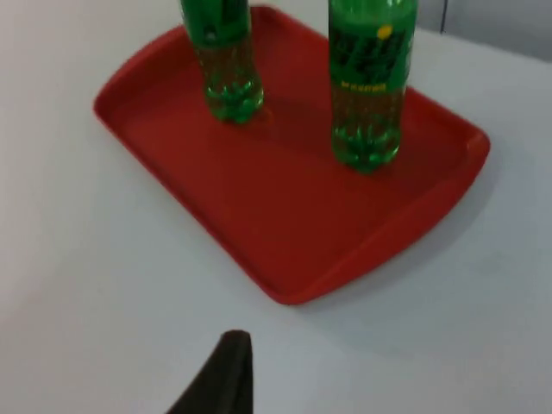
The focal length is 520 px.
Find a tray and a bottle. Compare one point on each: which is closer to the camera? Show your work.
Tray: at (307, 224), depth ≈ 46.8 cm
Bottle: at (371, 30), depth ≈ 37.4 cm
Depths: 37.4 < 46.8
Closer: bottle
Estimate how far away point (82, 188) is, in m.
0.529
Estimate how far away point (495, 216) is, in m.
0.458
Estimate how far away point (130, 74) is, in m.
0.587
